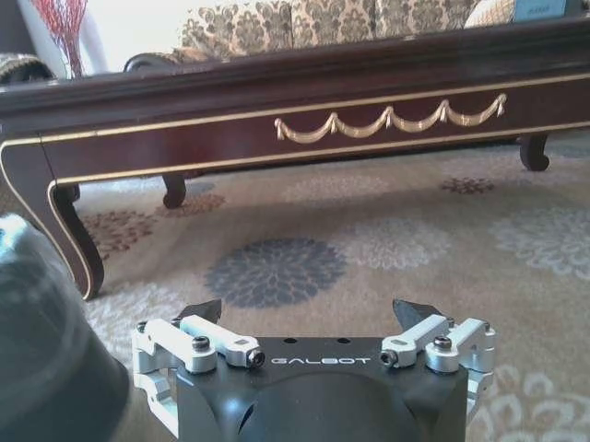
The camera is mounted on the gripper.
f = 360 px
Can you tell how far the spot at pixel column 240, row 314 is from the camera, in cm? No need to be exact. about 79 centimeters
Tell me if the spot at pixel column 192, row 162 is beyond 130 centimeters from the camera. no
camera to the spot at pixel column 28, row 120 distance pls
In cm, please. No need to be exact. about 73 centimeters
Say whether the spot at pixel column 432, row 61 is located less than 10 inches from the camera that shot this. no
